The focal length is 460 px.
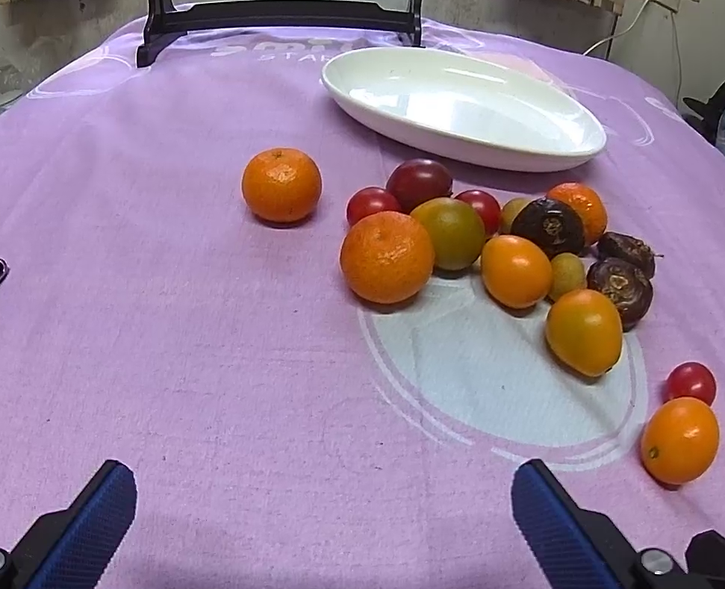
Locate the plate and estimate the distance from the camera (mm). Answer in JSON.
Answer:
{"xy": [464, 108], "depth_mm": 408}

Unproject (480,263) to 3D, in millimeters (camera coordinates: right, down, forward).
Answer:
(66, -18, 253)

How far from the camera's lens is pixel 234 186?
0.285 metres

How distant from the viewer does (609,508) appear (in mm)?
154

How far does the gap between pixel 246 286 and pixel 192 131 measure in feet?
0.624

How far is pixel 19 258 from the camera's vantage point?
0.224 meters

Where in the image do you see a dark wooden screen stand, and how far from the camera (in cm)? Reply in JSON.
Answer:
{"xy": [284, 14], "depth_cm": 52.5}

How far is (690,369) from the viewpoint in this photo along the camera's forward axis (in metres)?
0.187

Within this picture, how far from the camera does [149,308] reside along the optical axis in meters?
0.207

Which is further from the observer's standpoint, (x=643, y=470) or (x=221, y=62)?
(x=221, y=62)

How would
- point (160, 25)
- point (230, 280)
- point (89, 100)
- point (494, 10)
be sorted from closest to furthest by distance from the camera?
point (230, 280) → point (89, 100) → point (160, 25) → point (494, 10)

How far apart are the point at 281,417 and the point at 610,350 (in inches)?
5.89

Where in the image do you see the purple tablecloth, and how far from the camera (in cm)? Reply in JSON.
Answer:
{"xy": [181, 369], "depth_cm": 18.5}

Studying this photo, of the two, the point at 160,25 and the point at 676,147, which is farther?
the point at 160,25

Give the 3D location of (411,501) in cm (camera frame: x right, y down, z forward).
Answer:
(1.9, 7.5, 15.5)

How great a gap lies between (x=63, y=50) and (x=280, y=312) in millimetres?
1379

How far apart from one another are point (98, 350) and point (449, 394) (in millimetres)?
160

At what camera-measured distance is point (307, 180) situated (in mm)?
250

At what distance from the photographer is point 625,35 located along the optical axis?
1.020 meters

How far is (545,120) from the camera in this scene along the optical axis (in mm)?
414
